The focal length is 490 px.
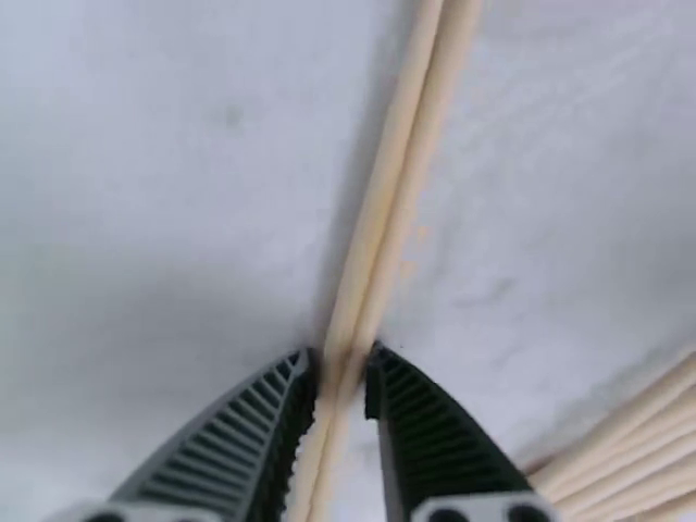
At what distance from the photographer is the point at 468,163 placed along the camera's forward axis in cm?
10.9

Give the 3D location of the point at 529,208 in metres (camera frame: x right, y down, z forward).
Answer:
(0.042, -0.013, 0.114)

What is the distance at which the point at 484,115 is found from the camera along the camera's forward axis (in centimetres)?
10.4

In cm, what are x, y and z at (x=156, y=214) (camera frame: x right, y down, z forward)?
(-4.4, -1.1, 11.2)

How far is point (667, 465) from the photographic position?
15.1cm

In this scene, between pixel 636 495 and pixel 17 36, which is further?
pixel 636 495

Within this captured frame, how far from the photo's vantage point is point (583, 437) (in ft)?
0.482

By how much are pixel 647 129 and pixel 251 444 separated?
0.105 meters

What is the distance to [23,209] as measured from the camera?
0.111 metres

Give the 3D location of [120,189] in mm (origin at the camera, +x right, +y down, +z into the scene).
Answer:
(-51, -16, 109)

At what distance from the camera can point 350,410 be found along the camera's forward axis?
0.129 meters

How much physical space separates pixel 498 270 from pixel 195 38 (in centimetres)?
8.4

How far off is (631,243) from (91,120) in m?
0.125

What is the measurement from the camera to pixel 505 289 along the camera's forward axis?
123 mm

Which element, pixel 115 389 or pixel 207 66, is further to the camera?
pixel 115 389

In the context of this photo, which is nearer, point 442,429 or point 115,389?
point 442,429

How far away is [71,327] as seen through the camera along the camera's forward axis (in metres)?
0.125

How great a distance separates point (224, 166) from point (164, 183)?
1.4 centimetres

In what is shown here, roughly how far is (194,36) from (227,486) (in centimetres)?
8.4

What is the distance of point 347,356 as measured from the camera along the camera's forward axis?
0.124 metres

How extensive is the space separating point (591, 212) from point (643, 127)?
21 millimetres
